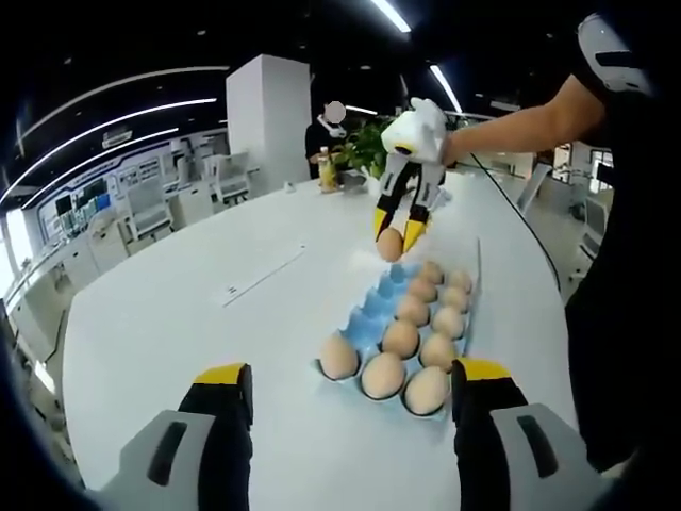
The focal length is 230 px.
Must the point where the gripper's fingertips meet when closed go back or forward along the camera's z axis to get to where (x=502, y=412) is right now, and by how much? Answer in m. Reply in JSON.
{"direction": "back", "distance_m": 0.071}

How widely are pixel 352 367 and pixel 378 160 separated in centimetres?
68.1

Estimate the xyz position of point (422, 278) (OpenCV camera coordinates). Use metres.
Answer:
(0.111, 0.028, 0.318)

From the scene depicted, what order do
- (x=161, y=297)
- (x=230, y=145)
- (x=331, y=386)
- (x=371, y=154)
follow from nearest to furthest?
(x=331, y=386) < (x=161, y=297) < (x=371, y=154) < (x=230, y=145)

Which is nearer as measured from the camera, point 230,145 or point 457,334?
point 457,334

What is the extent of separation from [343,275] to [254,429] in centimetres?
29.5

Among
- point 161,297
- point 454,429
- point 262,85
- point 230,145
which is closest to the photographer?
point 454,429

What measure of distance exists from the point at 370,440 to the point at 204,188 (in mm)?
2581

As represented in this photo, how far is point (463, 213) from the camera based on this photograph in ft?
2.303

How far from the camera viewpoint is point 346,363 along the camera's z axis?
208 mm

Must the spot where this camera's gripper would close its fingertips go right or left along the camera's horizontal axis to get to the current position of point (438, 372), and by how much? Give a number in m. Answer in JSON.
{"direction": "right", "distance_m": 0.088}

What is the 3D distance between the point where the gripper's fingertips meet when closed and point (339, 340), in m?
0.110

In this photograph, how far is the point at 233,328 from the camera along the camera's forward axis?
29.4cm

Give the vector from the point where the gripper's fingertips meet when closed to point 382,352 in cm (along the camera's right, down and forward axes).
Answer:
(4.0, 5.0, 10.2)

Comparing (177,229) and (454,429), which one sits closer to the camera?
(454,429)

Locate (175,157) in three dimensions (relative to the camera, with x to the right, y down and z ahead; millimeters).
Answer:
(-4363, -2582, 4037)

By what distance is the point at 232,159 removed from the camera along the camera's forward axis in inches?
88.13

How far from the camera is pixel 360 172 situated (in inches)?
36.50

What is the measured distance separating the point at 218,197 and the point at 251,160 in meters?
0.974

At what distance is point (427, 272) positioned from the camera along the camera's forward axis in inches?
13.00

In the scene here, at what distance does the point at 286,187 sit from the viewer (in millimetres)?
1036

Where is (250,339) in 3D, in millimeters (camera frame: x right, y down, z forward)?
(-133, 110, 278)

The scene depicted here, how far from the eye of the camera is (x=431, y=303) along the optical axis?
277 millimetres

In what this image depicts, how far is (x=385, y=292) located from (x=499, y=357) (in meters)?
0.190

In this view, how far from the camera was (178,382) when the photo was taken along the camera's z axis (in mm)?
199

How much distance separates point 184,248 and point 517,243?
969 millimetres

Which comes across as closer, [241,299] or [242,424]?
[242,424]
